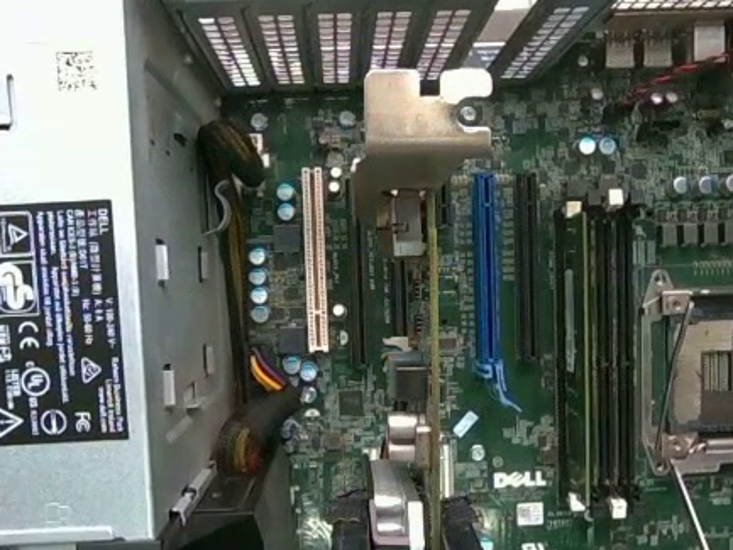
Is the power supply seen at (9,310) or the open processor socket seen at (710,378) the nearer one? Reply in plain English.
Of the power supply seen at (9,310) and the open processor socket seen at (710,378), nearest the camera position is the power supply.
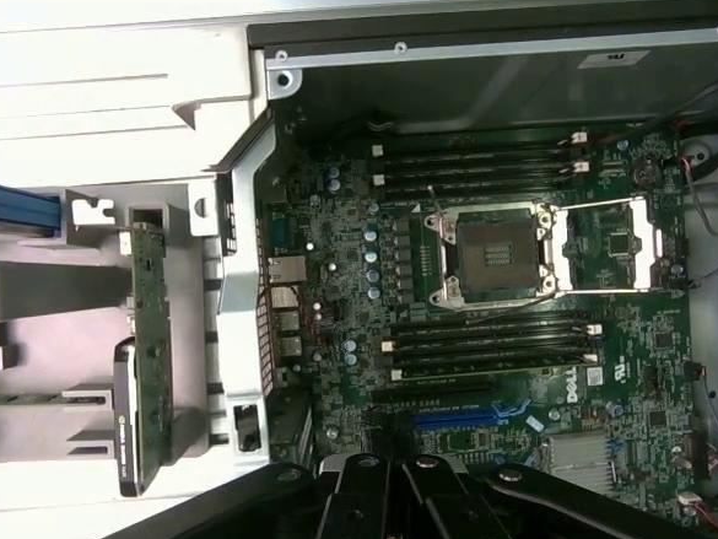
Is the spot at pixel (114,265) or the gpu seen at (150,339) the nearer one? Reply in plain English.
Of the spot at pixel (114,265) and the gpu seen at (150,339), nearest the camera position is the gpu seen at (150,339).
